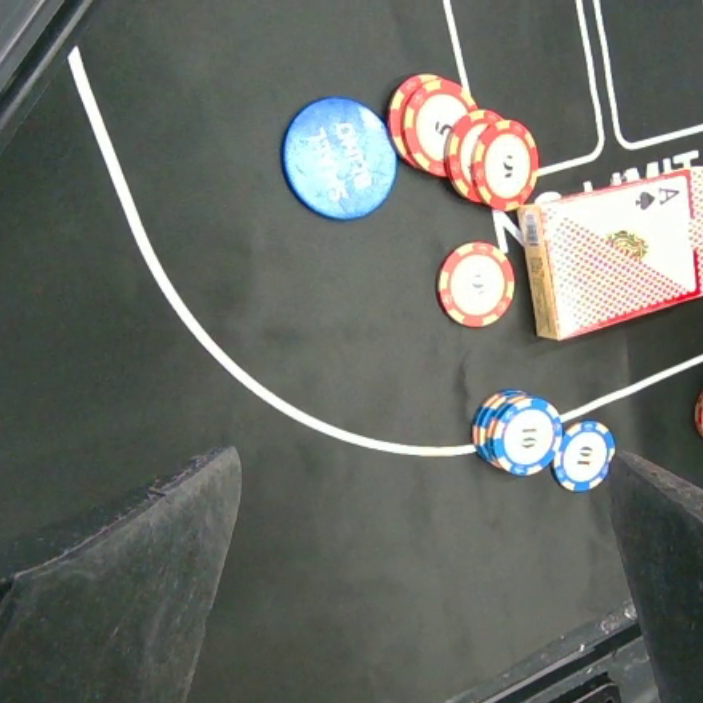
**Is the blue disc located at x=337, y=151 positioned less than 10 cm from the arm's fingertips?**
no

